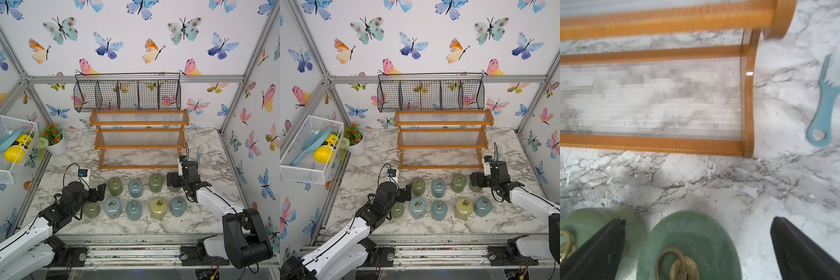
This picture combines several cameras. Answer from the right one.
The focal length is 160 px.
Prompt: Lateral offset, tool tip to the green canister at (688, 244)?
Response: 0.9 centimetres to the left

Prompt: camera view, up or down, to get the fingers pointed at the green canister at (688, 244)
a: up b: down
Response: b

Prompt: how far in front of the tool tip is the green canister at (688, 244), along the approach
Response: 0.9 centimetres

